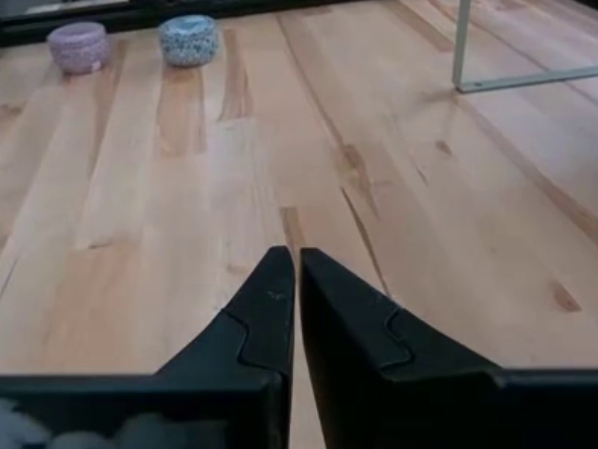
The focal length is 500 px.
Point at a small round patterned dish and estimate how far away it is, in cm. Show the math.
Position in the image: (187, 34)
Edge pixels: (162, 45), (217, 37)
Size in pixels = sqrt((217 - 162)^2 + (45 - 37)^2) = 56 px
Real size: about 5.8 cm
Depth = focal length * real size / size in pixels = 500 * 5.8 / 56 = 51.8 cm
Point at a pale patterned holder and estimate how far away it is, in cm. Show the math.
Position in the image: (79, 46)
Edge pixels: (52, 55), (106, 41)
Size in pixels = sqrt((106 - 52)^2 + (55 - 41)^2) = 56 px
Real size: about 5.9 cm
Depth = focal length * real size / size in pixels = 500 * 5.9 / 56 = 52.7 cm
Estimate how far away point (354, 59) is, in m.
0.498
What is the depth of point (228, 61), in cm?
52.5
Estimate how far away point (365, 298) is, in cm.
8.0
